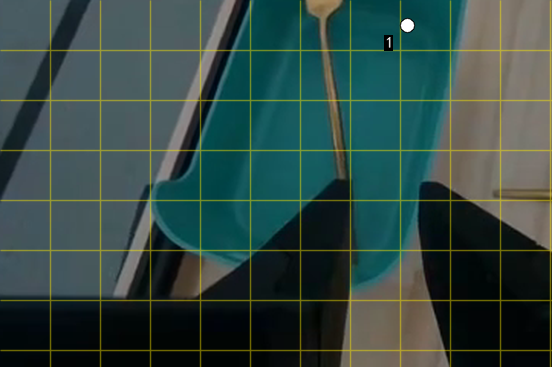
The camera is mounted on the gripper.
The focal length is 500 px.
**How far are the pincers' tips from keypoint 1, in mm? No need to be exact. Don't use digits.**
Two hundred fifty-nine millimetres

